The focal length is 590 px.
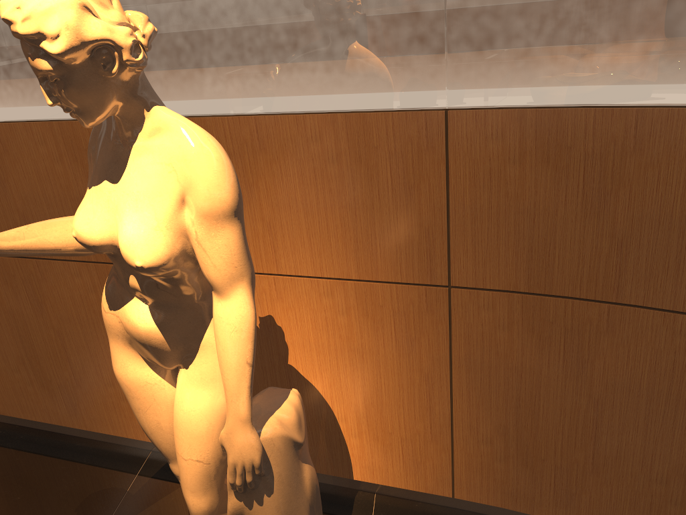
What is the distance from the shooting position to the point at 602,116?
141cm

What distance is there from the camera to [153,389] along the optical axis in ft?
4.81

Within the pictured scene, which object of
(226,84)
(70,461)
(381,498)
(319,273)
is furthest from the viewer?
(70,461)

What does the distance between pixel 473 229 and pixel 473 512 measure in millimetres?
1118

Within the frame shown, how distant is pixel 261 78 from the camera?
167cm

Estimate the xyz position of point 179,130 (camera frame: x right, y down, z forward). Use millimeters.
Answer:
(-302, -235, 1099)

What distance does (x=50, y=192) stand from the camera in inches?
82.5

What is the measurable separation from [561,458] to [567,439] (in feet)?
0.26

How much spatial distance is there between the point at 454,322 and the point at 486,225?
1.08 feet

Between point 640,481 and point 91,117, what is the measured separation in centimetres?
175

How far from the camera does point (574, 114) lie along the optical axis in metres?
1.43

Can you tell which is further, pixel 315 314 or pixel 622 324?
pixel 315 314

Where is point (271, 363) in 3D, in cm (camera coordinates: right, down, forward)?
(-25, 37, 209)

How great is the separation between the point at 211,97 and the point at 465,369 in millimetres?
1125

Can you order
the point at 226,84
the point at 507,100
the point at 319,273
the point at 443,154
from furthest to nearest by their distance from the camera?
the point at 319,273, the point at 226,84, the point at 443,154, the point at 507,100

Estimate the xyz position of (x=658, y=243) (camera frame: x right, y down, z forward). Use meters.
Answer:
(0.78, -0.03, 1.46)

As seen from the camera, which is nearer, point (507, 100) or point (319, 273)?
point (507, 100)

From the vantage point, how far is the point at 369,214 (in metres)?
1.73

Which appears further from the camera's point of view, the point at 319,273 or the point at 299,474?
the point at 319,273

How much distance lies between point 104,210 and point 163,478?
5.35 feet

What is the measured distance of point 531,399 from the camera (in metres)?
1.80

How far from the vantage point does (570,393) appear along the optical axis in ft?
5.71

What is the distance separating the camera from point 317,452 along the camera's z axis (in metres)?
2.20
